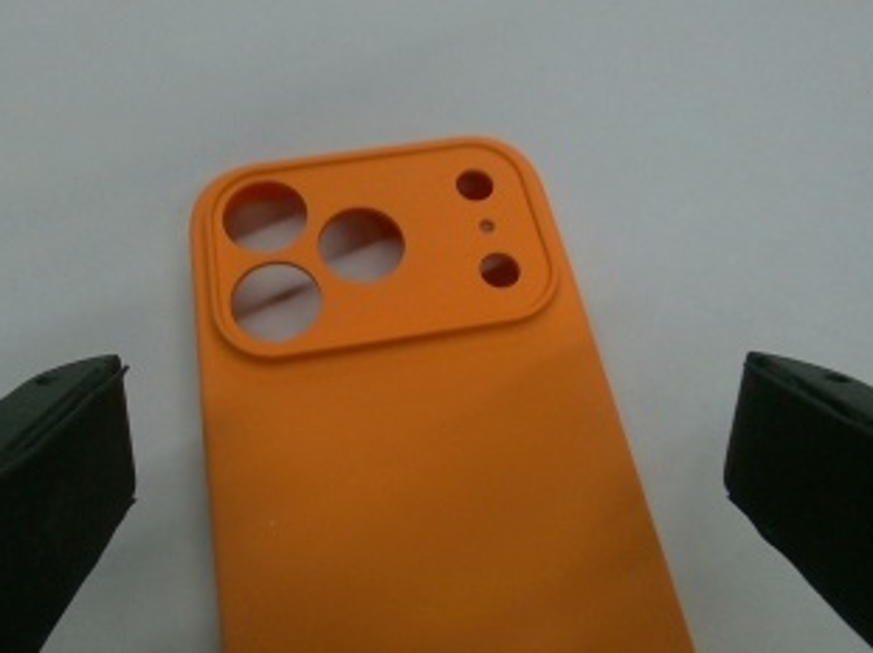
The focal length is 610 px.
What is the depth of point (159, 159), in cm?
14.5
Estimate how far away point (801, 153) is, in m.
0.149
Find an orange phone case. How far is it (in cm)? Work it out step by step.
Location: (429, 423)
Edge pixels: (203, 437), (613, 403)
Size in the image = √((613 − 203)² + (437 − 403)²) = 411 px
True size ≈ 7.6 cm
Distance = focal length × true size / size in the image = 610 × 7.6 / 411 = 11.3 cm
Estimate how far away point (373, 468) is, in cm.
10.9
